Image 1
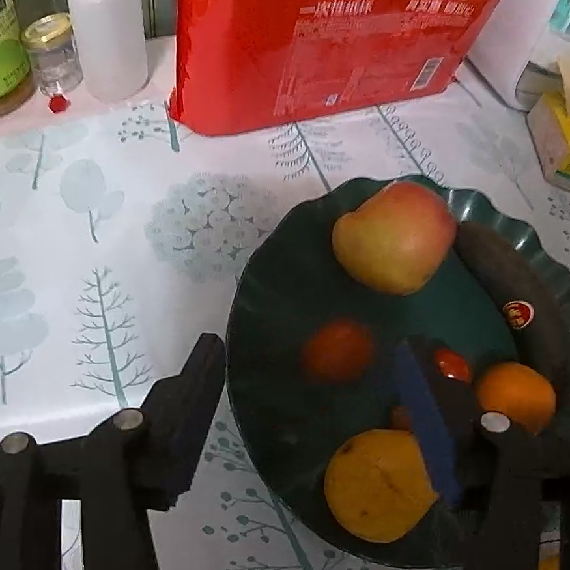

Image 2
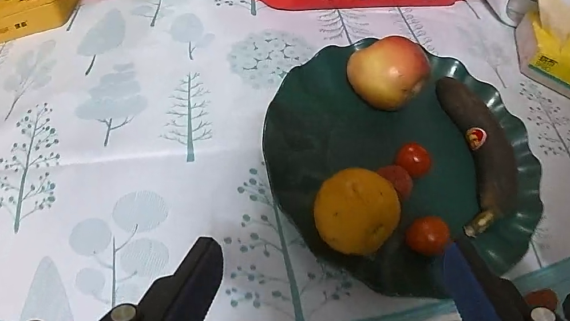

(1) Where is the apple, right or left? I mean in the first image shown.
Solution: right
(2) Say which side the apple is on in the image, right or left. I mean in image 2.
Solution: right
